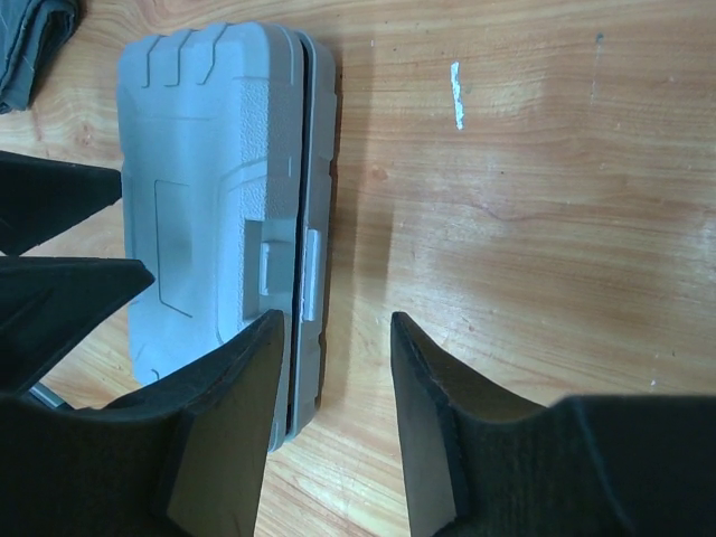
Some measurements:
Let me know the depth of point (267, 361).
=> 0.124 m
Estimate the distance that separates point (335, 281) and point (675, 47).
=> 0.160 m
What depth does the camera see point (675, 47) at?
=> 0.132 m
